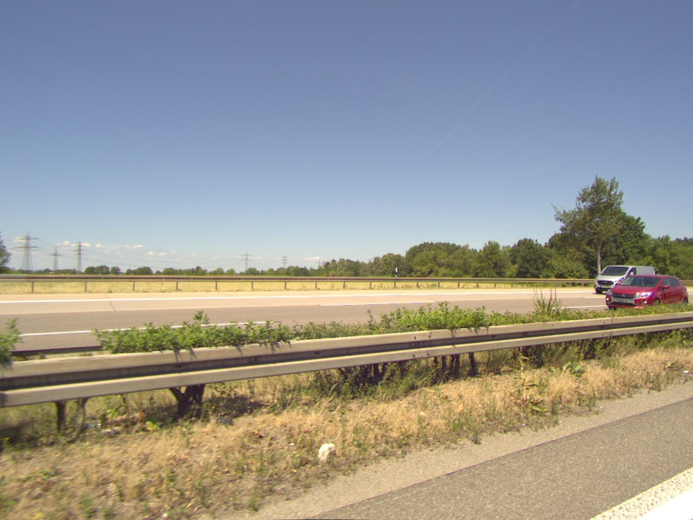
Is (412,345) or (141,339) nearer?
(141,339)

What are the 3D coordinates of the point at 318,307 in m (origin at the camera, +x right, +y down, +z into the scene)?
(-0.98, 1.54, 14.30)

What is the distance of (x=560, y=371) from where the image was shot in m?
5.53

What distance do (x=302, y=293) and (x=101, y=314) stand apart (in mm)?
10014

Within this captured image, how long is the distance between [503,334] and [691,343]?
498cm

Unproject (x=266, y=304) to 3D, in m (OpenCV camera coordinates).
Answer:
(-2.78, 1.47, 14.60)

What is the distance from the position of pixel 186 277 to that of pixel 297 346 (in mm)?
18538

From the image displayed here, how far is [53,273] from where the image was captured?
701 inches

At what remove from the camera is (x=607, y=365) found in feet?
19.4

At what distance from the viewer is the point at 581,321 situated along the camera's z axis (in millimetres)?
6759

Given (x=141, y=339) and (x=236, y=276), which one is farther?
(x=236, y=276)

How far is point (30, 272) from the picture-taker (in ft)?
57.1

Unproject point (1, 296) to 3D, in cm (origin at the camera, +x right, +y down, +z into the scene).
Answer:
(-1204, 123, 1425)

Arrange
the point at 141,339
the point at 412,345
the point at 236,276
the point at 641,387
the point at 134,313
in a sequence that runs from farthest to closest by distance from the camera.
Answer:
the point at 236,276, the point at 134,313, the point at 641,387, the point at 412,345, the point at 141,339

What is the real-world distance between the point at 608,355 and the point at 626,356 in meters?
0.24

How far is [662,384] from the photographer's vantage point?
575cm

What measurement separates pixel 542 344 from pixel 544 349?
0.25 metres

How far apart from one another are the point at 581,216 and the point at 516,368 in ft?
153

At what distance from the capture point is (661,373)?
621cm

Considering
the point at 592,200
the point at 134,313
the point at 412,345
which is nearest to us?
the point at 412,345

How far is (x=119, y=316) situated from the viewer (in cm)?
1079

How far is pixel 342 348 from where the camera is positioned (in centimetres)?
442

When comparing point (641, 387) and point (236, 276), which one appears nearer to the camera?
point (641, 387)
